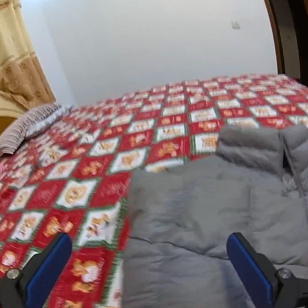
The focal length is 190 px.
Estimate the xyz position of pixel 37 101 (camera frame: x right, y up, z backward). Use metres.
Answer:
(-1.058, 0.521, -1.456)

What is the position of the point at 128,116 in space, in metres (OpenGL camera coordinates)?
(-0.095, 0.143, -0.707)

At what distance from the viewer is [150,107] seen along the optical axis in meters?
0.756

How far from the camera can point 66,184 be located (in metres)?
0.406

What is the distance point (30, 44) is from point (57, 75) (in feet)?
1.951

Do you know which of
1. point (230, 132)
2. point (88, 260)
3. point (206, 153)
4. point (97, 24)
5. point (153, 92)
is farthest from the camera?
point (97, 24)

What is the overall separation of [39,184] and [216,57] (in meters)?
2.021

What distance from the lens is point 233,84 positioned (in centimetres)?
86.8

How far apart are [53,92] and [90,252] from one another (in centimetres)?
204.6

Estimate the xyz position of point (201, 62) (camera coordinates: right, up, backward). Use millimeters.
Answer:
(513, 1014, -1830)

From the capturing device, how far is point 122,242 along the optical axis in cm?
23.9

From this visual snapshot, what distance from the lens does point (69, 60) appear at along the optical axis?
6.413 ft

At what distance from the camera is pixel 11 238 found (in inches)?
11.24

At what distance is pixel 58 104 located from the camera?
4.334 feet

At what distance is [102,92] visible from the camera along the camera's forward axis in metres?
2.149

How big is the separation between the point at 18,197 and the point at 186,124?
52.2 cm

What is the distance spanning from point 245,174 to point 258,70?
210.0 cm

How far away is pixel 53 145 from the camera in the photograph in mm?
686

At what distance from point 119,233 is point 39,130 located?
103.1 centimetres

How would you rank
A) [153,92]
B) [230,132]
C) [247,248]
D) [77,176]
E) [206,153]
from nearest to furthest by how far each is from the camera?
[247,248], [230,132], [206,153], [77,176], [153,92]

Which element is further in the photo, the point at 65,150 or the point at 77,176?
the point at 65,150

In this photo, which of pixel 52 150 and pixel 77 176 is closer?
pixel 77 176

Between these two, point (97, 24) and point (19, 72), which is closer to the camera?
point (19, 72)
